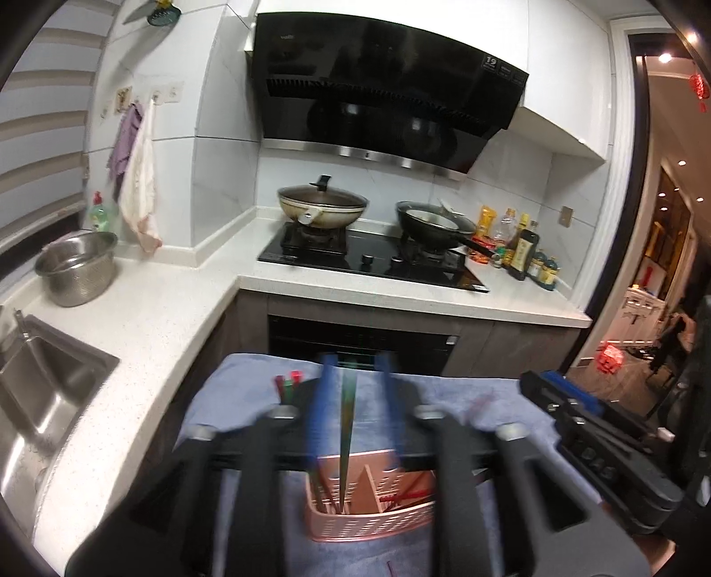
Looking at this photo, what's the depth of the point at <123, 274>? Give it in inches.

Its depth is about 22.1 inches.

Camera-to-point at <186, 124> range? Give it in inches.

Depth: 19.5 inches.

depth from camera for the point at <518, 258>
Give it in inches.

It's 41.2 inches away.

